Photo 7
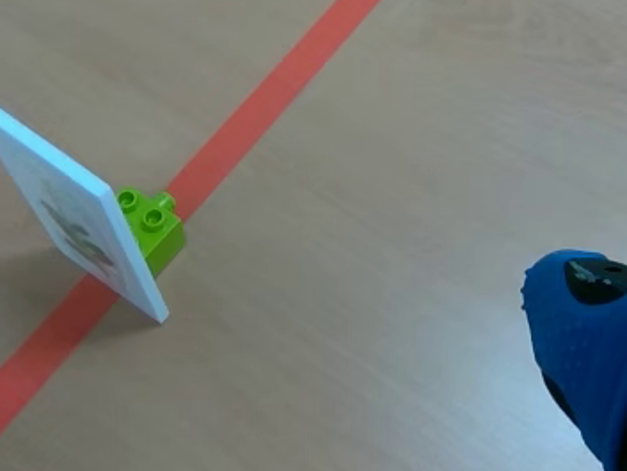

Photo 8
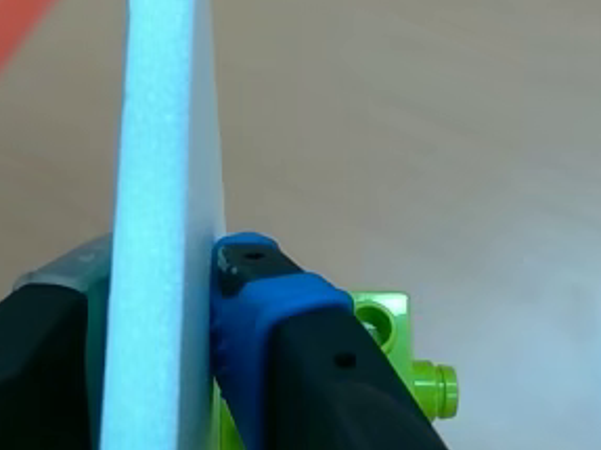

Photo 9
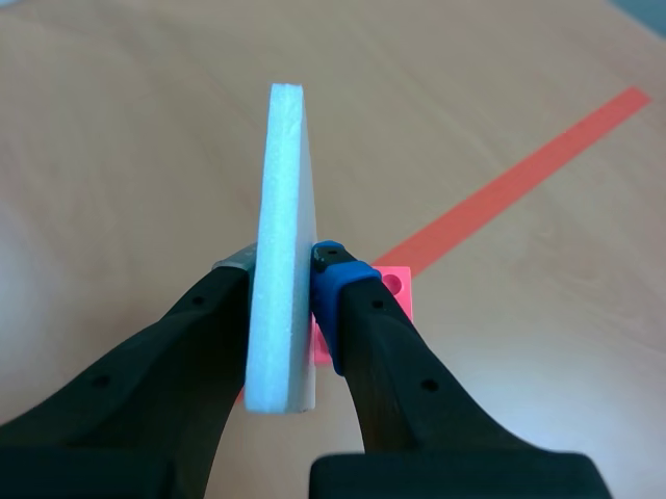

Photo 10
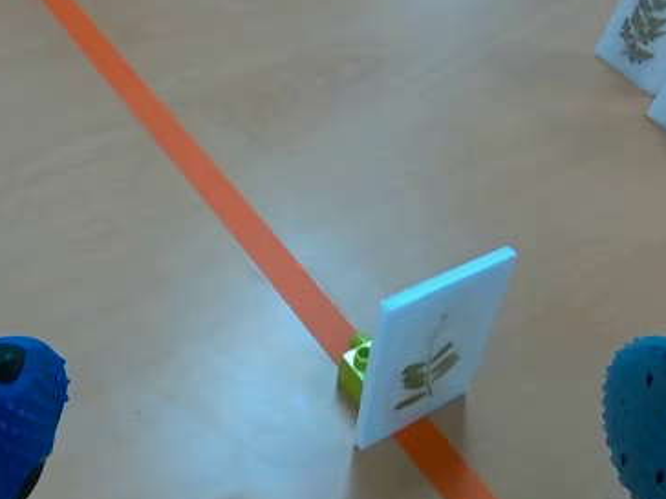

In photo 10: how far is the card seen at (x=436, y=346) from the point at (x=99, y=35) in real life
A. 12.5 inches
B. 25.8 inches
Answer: A
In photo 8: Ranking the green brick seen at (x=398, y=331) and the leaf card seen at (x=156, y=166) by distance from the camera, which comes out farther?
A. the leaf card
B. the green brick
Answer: B
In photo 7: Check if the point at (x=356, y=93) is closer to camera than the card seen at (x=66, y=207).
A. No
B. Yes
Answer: A
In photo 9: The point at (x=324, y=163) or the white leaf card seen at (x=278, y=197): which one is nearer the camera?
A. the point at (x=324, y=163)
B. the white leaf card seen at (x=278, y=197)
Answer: B
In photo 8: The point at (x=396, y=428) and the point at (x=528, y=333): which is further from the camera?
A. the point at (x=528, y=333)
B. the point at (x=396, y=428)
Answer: A
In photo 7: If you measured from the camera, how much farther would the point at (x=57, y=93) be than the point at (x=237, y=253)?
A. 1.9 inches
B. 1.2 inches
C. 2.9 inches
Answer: A
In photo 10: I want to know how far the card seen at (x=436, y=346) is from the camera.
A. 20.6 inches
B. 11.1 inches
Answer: B
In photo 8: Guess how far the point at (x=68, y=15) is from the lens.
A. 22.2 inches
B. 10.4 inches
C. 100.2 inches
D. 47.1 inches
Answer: B
